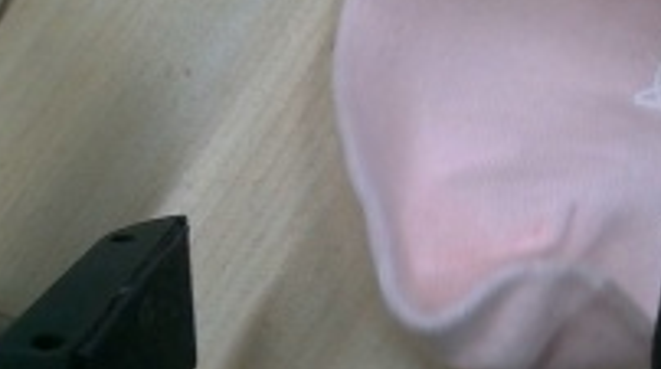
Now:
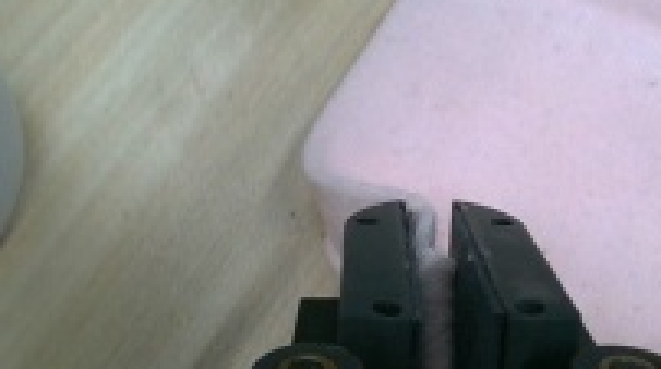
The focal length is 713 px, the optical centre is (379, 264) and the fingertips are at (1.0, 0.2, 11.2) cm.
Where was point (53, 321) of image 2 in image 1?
[57, 80]
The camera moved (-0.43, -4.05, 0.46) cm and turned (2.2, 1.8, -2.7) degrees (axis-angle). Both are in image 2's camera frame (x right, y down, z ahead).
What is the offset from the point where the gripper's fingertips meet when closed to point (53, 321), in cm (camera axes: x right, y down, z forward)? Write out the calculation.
In image 1: (57, 80)
Lens distortion: small
Corrected for the turn = (57, 80) rotated by (-2.2, -1.8, 2.7) degrees = (41, 91)
Parallax in y = 91 - 321 = -230 px
Pixels from centre = 91 - 264 = -173 px
Depth = (focal length * move down - pixels from centre * move ahead) / parallax = (713 * (-4.05) - (-173) * 0.46) / (-230) = (-2887.65 - (-79.58)) / (-230) = -2808.07 / (-230) = 12.2 cm
Right of the camera = (x - centre x) * depth / focal length = (53 - 379) * 12.2 / 713 = -5.6 cm
Down from the camera = (y - centre y) * depth / focal length = (321 - 264) * 12.2 / 713 = 1.0 cm
Offset = (right, down, depth) - fingertips = (-5.6, 1.0, 12.2) - (1.0, 0.2, 11.2) = (-6.6, 0.8, 1.0) cm
If I closed now, would that point be between the fingertips? no
